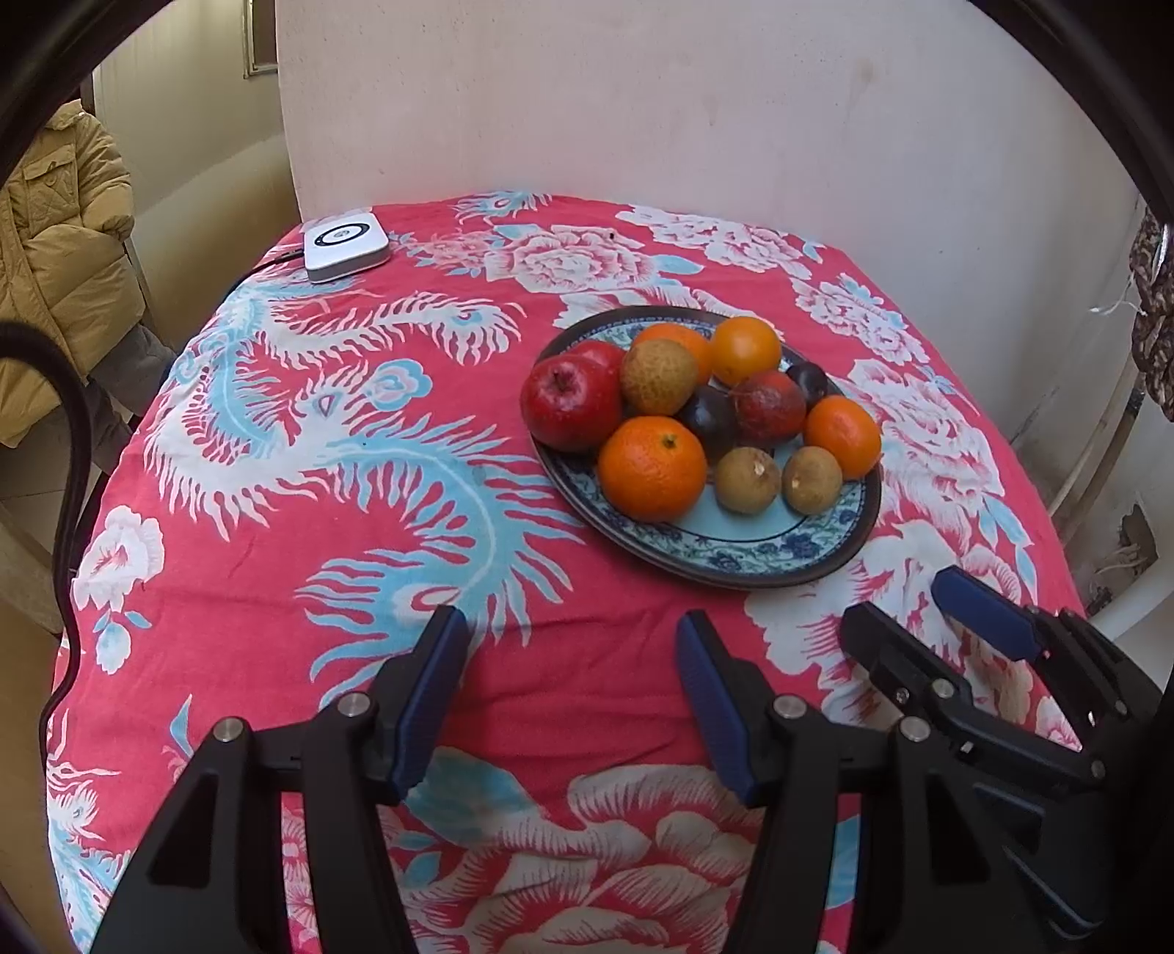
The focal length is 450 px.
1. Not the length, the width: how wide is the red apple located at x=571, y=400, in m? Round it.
~0.03 metres
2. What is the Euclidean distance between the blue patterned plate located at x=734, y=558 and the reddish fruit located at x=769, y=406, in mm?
~60 millimetres
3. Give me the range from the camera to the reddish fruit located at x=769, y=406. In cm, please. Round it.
~15 centimetres
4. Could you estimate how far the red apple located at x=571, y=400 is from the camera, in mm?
~129 millimetres
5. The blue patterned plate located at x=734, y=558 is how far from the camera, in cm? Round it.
~14 centimetres
